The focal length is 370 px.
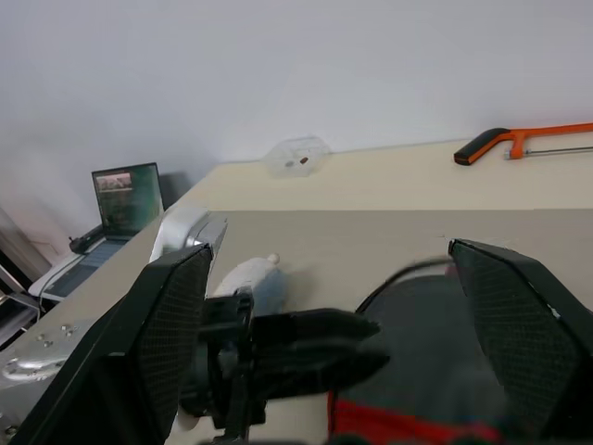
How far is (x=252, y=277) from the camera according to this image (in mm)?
384

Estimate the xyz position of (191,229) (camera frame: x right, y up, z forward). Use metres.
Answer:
(-0.049, -0.004, 0.180)

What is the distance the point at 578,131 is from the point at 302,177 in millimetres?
408

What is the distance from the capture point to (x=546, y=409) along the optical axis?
0.221 feet

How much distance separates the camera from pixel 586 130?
47.7cm

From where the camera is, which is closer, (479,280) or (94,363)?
(94,363)

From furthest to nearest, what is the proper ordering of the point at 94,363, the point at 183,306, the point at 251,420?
the point at 251,420 → the point at 183,306 → the point at 94,363

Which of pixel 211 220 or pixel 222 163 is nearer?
pixel 211 220

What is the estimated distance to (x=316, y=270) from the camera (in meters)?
0.438

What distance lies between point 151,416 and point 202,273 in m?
0.040

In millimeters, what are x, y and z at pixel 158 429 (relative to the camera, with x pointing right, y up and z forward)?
(-25, -40, 69)

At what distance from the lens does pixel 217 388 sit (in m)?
0.173

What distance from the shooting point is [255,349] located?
0.181 m

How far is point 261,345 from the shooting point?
0.184 m

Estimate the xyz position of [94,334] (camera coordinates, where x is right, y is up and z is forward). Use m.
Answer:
(-0.035, -0.020, 0.065)

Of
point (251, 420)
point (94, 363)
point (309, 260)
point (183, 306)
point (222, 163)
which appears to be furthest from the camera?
point (222, 163)

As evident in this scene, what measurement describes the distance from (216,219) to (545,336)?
0.153m

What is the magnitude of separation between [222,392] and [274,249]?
32.8 cm

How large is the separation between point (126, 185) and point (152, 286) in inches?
39.83

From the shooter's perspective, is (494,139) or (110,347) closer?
(110,347)

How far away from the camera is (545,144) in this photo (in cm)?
48.6

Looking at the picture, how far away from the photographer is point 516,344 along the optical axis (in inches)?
3.00

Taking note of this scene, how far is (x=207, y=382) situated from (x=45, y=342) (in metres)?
0.104
